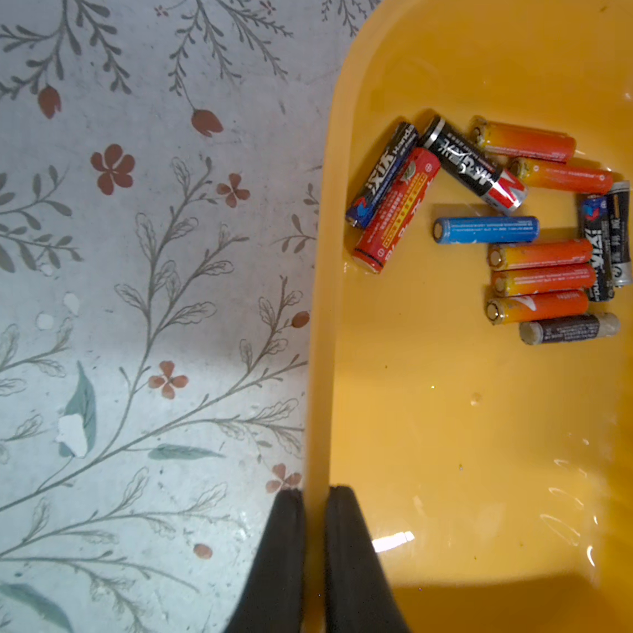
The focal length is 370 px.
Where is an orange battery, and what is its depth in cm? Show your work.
Pixel: (558, 304)
Opposite edges: (486, 313), (588, 301)
Size in pixels = √((588 − 486)² + (313 − 301)²) = 103 px
Real size ≈ 4.7 cm
Distance from the camera = focal length × real size ÷ size in pixels = 370 × 4.7 ÷ 103 = 16.9 cm
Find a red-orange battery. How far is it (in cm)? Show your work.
Pixel: (380, 237)
Opposite edges: (364, 266), (430, 152)
Size in pixels = √((430 − 364)² + (266 − 152)²) = 132 px
Real size ≈ 4.9 cm
Distance from the camera = focal length × real size ÷ size in pixels = 370 × 4.9 ÷ 132 = 13.7 cm
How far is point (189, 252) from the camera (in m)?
0.149
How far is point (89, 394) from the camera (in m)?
0.146
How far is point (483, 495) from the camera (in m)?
0.165
